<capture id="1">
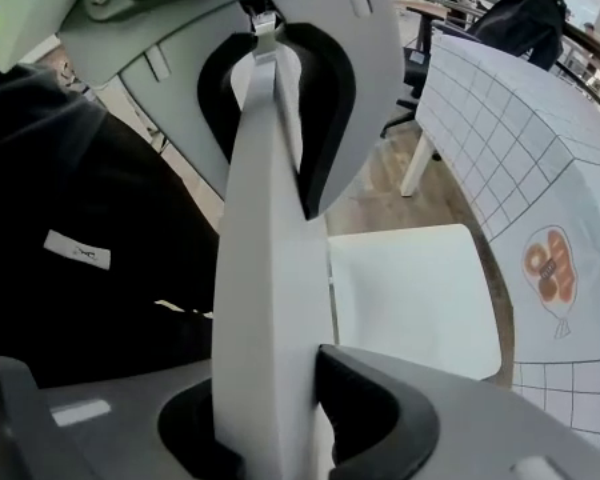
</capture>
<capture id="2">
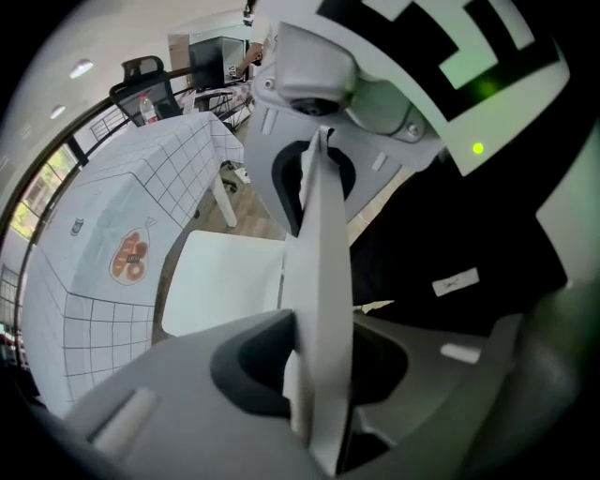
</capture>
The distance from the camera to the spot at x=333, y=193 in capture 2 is 9.5cm.
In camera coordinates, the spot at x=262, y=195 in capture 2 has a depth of 10.4cm.
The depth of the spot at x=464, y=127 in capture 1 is 40.0cm.
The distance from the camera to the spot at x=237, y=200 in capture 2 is 109.7cm.
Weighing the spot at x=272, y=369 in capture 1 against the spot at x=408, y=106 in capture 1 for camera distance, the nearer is the spot at x=272, y=369 in capture 1.
